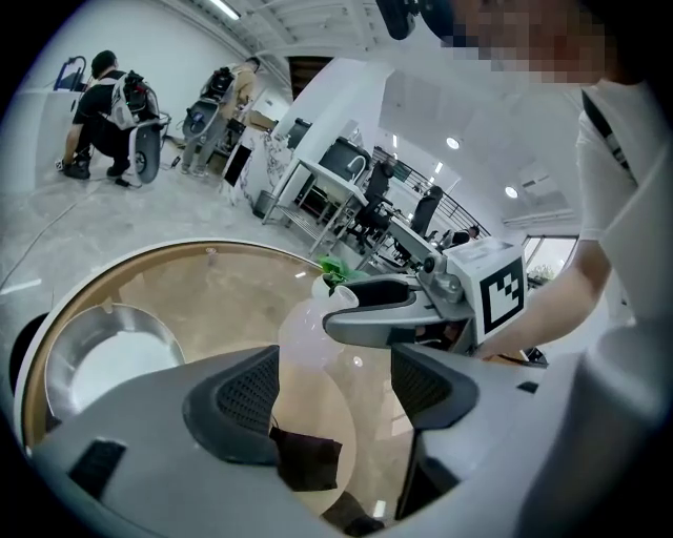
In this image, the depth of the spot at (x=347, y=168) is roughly 137.6 centimeters.
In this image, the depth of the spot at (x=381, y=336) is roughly 13.1 centimeters.
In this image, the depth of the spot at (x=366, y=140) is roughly 341.7 centimeters.
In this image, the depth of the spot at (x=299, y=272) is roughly 34.3 centimeters.
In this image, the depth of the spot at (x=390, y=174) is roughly 195.0 centimeters.
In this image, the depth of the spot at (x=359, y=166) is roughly 145.5 centimeters.
